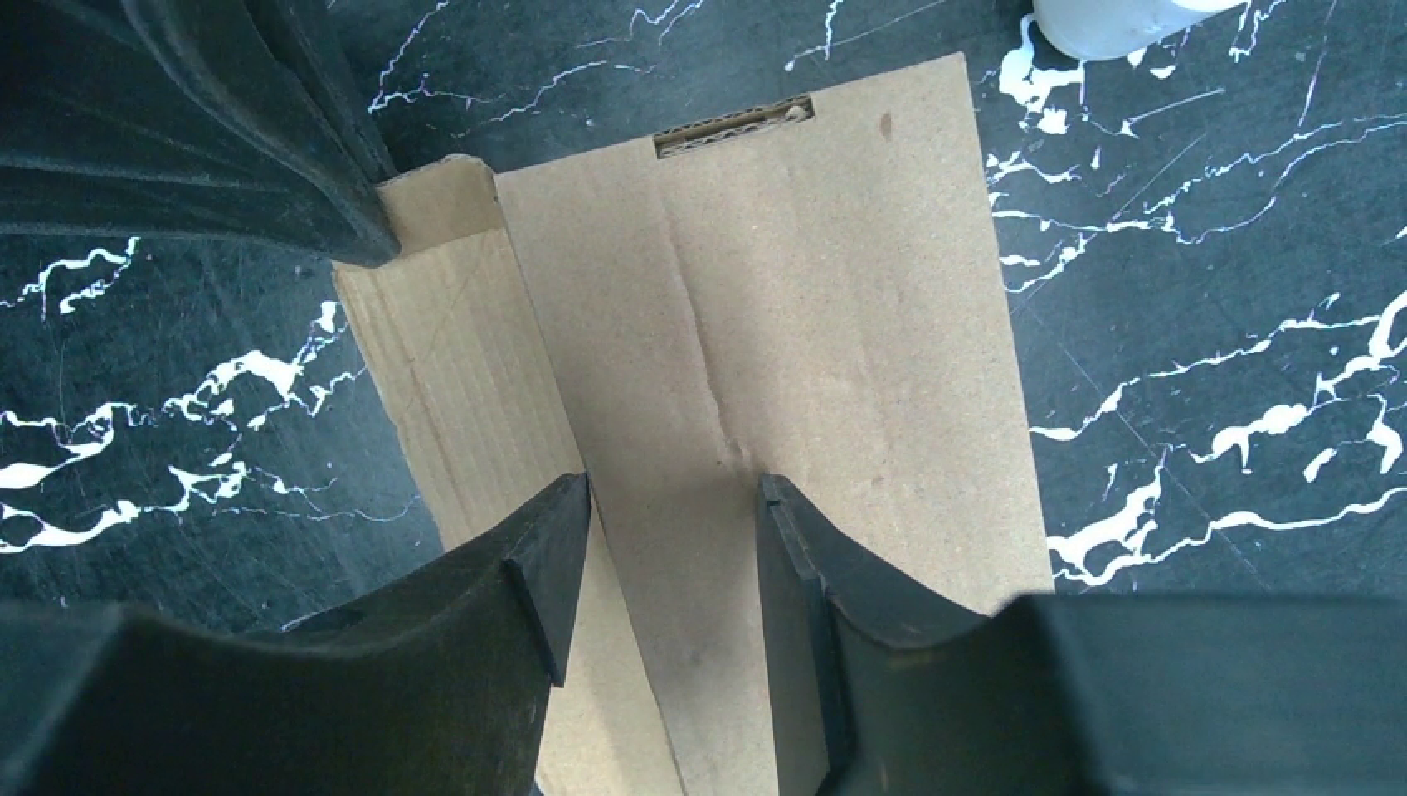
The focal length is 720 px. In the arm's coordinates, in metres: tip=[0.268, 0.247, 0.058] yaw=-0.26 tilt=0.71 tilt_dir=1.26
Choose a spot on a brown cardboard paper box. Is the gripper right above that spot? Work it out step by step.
Brown cardboard paper box: pixel (715, 314)
Where the gripper would land: (667, 490)
Offset right in the image ≈ 0.010 m
Offset up in the image ≈ 0.037 m
Image right, in the arm's axes = (cos(yaw), sin(yaw)) = (cos(-0.26), sin(-0.26)) = (0.966, -0.257)
Image up, in the arm's axes = (-sin(yaw), cos(yaw)) = (0.257, 0.966)
Move = offset right × image right + offset up × image up = 0.010 × (0.966, -0.257) + 0.037 × (0.257, 0.966) = (0.019, 0.033) m
New position = tip + move = (0.268, 0.247) + (0.019, 0.033) = (0.287, 0.280) m
Length of the move = √(0.019² + 0.033²) = 0.038 m
Lined up (within 0.02 m)? 0.038 ≥ 0.02, so no
